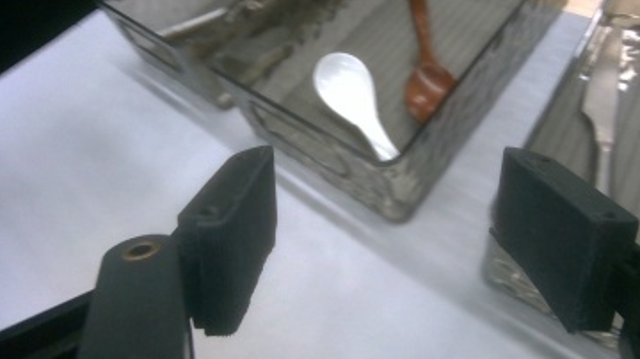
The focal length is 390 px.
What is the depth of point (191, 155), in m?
0.315
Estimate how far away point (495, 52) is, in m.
0.232
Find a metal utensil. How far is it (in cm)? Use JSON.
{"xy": [601, 91], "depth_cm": 26.9}
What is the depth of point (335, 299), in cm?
23.0
